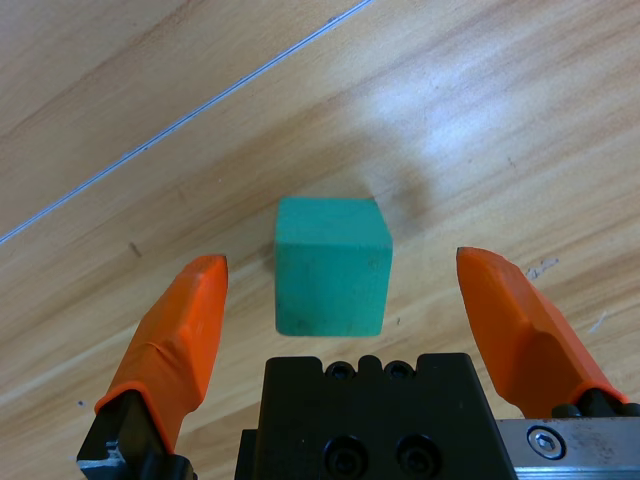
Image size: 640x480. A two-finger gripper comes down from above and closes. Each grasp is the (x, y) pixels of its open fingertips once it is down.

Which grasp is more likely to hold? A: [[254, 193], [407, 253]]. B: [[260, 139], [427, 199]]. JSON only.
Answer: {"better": "A", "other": "slips"}

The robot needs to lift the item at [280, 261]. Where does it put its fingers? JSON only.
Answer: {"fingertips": [[253, 250], [400, 250]]}

